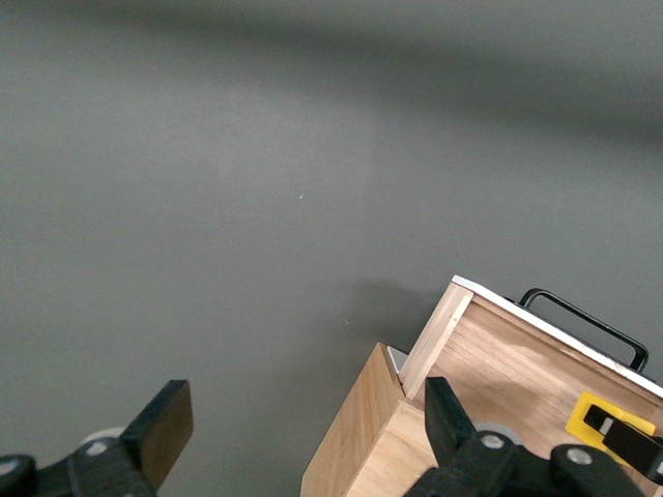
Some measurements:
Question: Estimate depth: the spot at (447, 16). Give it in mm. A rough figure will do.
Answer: 571

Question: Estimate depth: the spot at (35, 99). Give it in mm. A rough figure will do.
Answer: 586

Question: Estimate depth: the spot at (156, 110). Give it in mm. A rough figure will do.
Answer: 587

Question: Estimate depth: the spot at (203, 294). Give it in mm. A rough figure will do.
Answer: 616

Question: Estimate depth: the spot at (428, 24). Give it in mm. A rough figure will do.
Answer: 573

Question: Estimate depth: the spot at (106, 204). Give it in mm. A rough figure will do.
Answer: 602

